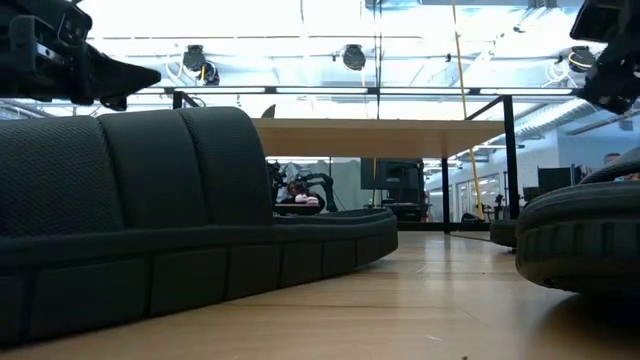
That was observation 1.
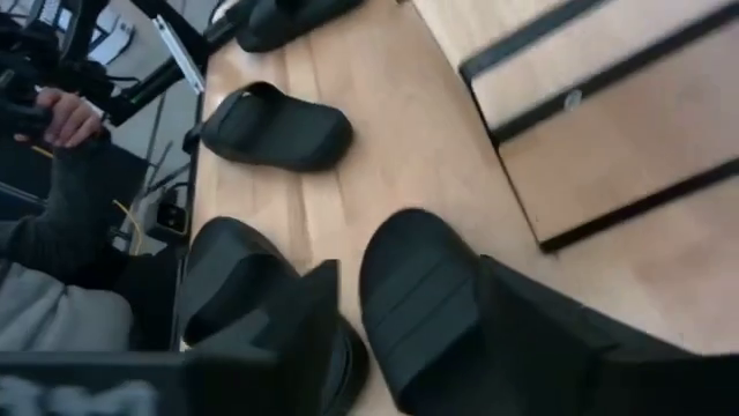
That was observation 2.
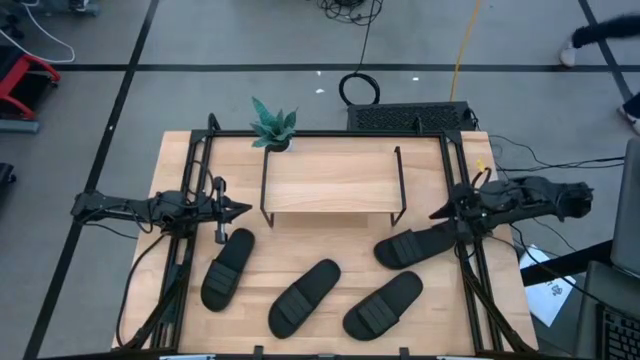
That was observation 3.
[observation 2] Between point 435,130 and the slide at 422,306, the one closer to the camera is the slide at 422,306.
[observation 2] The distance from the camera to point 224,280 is 34.8 cm.
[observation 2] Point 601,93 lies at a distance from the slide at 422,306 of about 23.0 cm.
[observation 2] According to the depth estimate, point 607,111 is 30.2 cm from the camera.
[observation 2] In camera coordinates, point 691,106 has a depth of 27.3 cm.
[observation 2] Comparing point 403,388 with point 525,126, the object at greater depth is point 525,126.
